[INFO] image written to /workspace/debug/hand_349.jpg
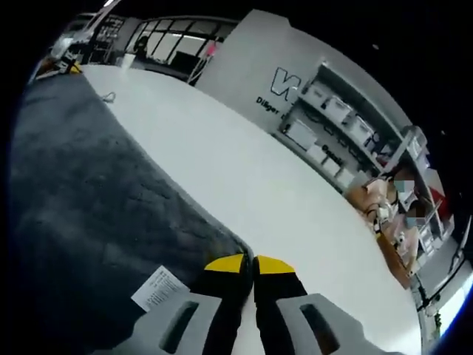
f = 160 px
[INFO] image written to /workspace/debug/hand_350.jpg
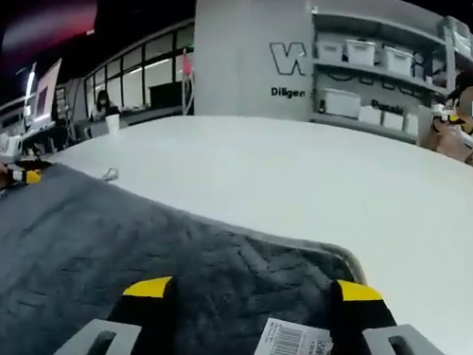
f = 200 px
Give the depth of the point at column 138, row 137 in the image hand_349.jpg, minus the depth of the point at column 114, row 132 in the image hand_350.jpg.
-63.0 cm
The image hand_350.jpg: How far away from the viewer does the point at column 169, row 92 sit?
approximately 315.4 cm
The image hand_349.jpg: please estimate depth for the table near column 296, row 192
approximately 32.7 cm
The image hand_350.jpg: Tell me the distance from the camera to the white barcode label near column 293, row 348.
approximately 6.9 cm
